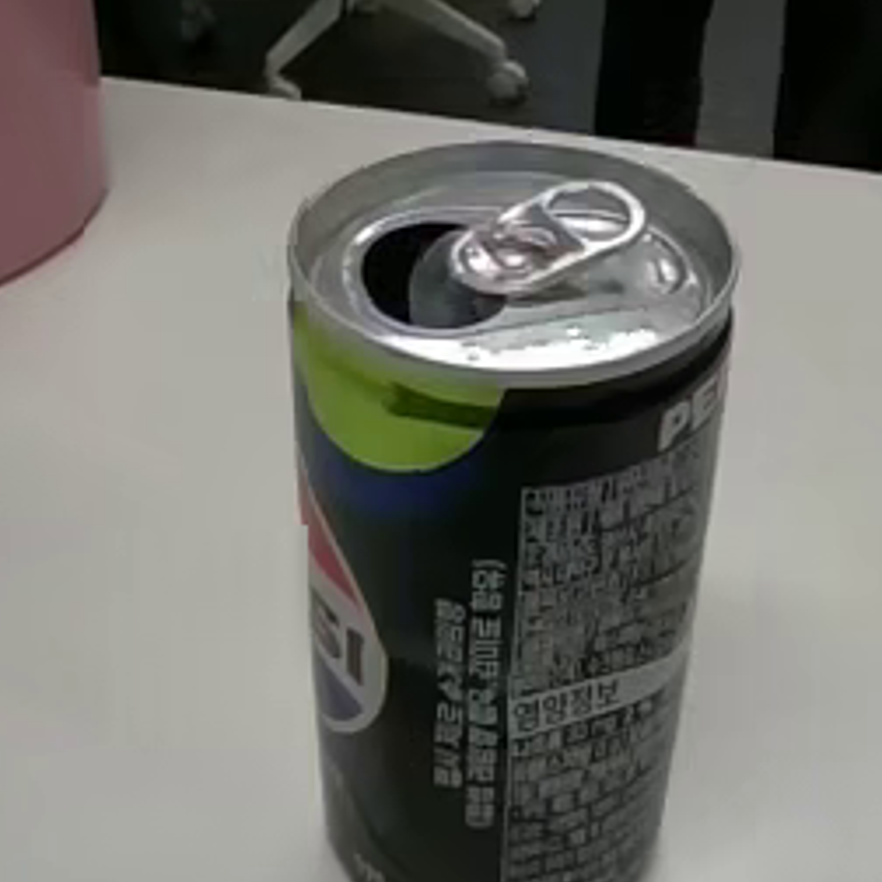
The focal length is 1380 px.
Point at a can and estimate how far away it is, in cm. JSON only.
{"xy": [512, 537], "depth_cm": 15.3}
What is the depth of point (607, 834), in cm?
18.9
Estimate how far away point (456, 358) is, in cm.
14.3
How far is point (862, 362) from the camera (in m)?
0.32
